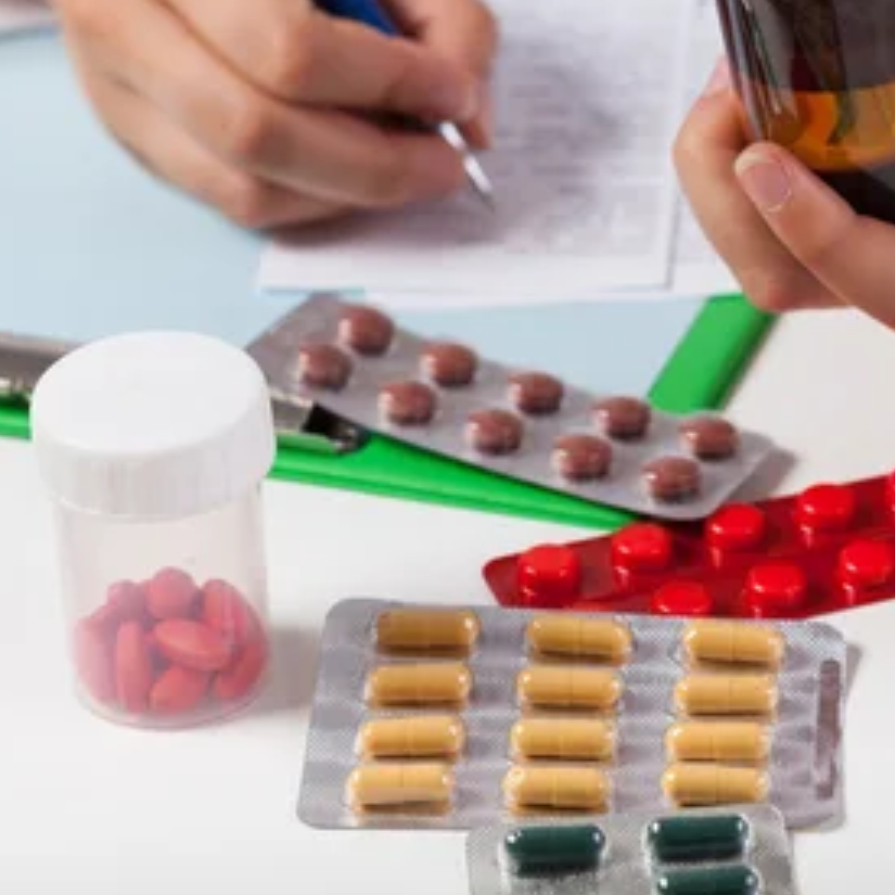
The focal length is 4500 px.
Along the camera's viewing axis, the blister pack of red capsule seen at 776,551 is 885 mm out.
Taking depth into account, the blister pack of beige capsule seen at 564,717 and the blister pack of red capsule seen at 776,551 are 65 mm apart.
The z-distance from the camera to the blister pack of beige capsule seen at 564,717 is 843 mm.
Pixel 317,304 is at a depth of 959 mm.
